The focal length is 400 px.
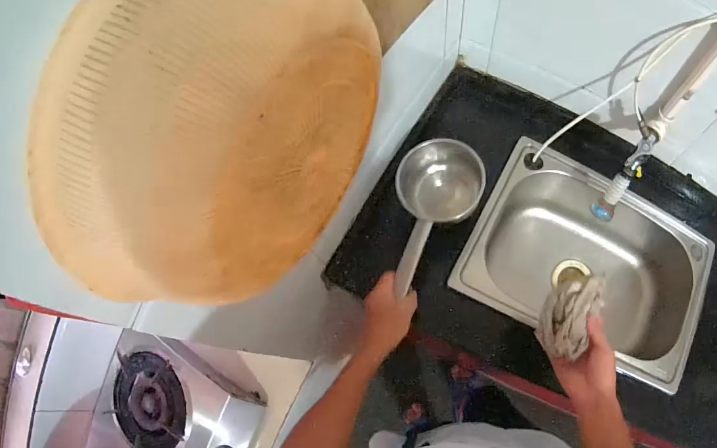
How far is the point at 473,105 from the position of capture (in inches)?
30.93

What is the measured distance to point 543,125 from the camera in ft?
2.45

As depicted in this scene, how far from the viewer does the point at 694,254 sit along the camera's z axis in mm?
615

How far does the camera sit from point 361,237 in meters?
0.73

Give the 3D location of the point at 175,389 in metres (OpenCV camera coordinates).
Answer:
(-0.385, 0.311, 0.703)

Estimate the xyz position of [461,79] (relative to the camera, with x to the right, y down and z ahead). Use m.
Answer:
(0.202, -0.309, 0.793)

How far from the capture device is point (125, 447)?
66.5 cm

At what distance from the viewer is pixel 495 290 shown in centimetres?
67.8

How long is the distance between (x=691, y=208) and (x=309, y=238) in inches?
31.84

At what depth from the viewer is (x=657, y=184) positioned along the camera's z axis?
0.68m

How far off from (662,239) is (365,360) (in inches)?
28.91

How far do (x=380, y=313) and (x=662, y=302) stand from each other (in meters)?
0.68

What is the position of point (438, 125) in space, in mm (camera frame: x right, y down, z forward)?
(157, -205, 803)

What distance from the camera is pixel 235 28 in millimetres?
201

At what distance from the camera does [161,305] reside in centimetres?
33.7
